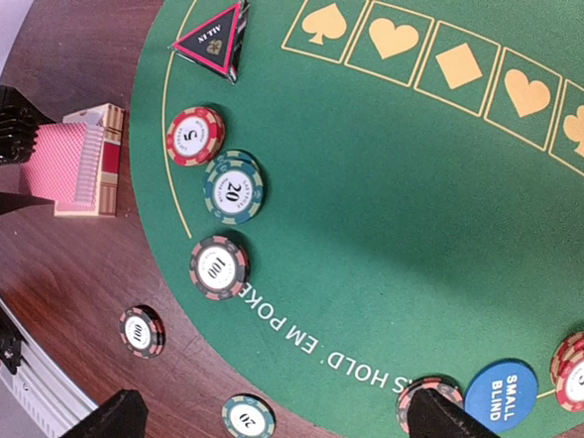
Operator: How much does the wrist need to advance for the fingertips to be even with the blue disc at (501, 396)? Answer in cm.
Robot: About 3.8 centimeters.
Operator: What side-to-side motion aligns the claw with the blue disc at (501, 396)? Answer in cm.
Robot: Right 13.4 centimeters.
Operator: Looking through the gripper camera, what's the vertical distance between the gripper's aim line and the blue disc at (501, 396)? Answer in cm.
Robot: Down 6.1 centimeters.
